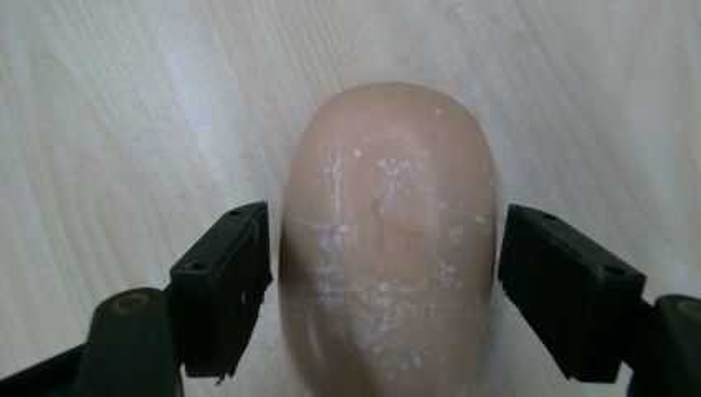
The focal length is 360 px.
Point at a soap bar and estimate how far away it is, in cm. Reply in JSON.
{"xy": [387, 237], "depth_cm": 8.8}
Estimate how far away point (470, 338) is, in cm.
7.9
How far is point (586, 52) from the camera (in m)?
0.11
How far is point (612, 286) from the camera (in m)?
0.06
